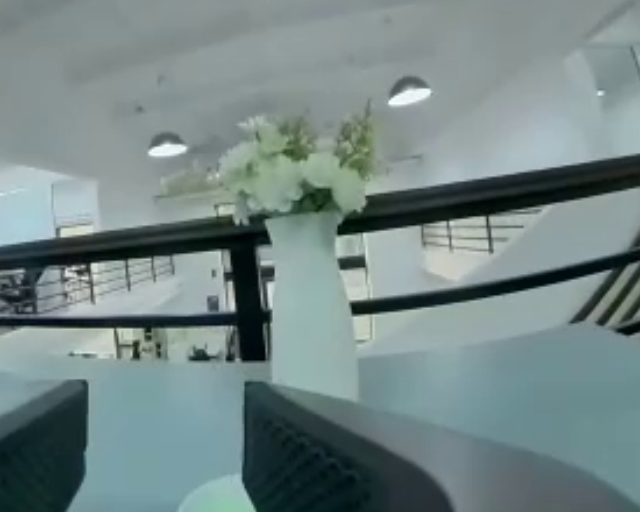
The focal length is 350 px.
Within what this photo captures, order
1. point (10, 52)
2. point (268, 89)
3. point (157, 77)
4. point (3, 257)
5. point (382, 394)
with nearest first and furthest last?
point (382, 394) → point (3, 257) → point (10, 52) → point (157, 77) → point (268, 89)

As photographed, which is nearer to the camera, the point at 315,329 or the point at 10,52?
the point at 315,329

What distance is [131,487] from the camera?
281 mm

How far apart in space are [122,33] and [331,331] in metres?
4.56

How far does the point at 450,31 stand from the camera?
4.81 meters

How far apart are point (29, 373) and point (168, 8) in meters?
4.14

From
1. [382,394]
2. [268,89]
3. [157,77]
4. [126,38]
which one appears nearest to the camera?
[382,394]

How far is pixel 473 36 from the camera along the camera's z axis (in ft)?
14.37

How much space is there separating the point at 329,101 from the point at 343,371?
6314mm

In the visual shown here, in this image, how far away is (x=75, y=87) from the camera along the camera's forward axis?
3.88 m

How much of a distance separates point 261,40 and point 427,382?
4873 mm

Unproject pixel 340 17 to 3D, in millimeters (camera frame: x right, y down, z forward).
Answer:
(479, -2984, 4183)

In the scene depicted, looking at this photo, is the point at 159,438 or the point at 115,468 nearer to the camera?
the point at 115,468

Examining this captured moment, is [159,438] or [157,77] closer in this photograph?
[159,438]

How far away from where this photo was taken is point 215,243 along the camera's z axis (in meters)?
0.78

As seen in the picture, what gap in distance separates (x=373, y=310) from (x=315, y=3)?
4.30 m

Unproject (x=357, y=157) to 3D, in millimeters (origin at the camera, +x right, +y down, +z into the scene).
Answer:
(40, -97, 363)

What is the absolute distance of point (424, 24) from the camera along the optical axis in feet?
15.23

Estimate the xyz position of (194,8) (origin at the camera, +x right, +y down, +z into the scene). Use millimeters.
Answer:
(-1195, -2822, 3294)

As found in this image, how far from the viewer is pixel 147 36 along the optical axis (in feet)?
11.50

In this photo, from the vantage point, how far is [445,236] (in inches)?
278.46

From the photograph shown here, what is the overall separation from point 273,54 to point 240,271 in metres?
4.83

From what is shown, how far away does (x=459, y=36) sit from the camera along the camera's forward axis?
15.224 ft
